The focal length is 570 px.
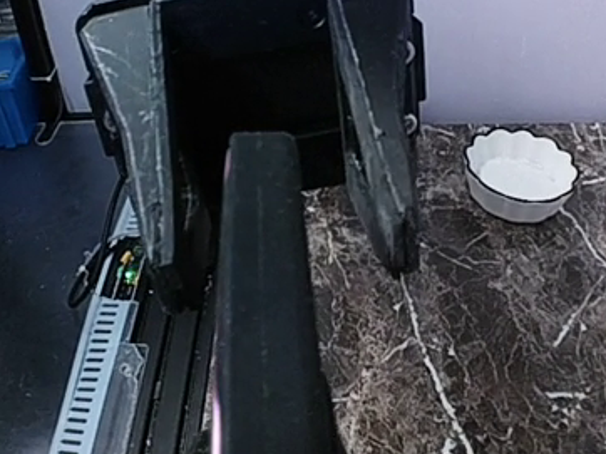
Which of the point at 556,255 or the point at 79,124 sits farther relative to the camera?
the point at 79,124

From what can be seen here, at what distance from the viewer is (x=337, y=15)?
0.446 ft

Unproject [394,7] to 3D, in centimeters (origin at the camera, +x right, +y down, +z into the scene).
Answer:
(2.3, -5.4, 13.5)

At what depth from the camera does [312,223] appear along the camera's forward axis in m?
0.636

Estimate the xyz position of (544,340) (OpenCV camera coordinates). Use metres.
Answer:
(0.229, 0.111, 0.509)

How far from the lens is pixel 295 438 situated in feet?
0.185

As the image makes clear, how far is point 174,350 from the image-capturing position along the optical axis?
20.27 inches

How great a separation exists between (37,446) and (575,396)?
18.44 inches

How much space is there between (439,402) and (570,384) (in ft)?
0.407

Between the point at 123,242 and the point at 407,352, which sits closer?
the point at 407,352

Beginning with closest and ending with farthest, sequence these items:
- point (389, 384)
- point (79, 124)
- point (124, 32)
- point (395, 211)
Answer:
point (395, 211)
point (124, 32)
point (389, 384)
point (79, 124)

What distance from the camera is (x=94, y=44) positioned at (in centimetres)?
13.3

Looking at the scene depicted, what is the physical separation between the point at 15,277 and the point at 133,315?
157mm

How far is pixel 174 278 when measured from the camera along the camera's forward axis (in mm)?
114

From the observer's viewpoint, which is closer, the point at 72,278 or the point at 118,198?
the point at 72,278

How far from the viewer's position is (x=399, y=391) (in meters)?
0.483

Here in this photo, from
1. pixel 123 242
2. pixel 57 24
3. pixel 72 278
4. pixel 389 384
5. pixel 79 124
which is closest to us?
pixel 389 384

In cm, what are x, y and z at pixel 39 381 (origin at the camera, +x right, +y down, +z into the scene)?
(-24.1, 14.8, 48.4)

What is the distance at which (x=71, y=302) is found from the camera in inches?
21.68

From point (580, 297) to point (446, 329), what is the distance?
15.1 centimetres

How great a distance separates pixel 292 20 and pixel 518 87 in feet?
2.385

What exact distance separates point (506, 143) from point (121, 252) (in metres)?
0.472

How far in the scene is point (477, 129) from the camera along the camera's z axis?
758 millimetres
